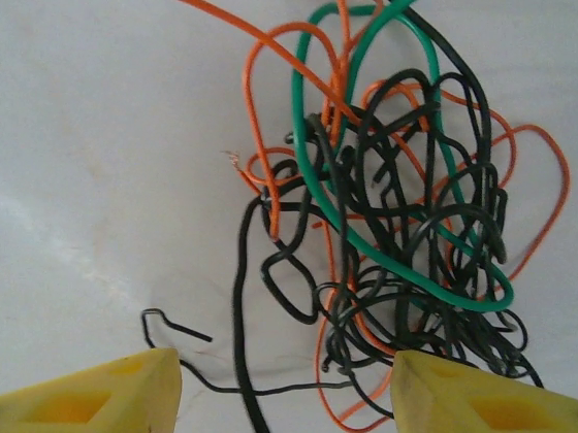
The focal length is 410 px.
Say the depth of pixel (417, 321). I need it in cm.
16.1 centimetres
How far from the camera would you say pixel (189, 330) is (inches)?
6.0 inches
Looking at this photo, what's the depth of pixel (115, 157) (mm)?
131 millimetres
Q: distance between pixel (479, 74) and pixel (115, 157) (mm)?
126 millimetres
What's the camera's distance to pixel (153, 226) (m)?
0.140 metres
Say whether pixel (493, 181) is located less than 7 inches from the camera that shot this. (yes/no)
Yes
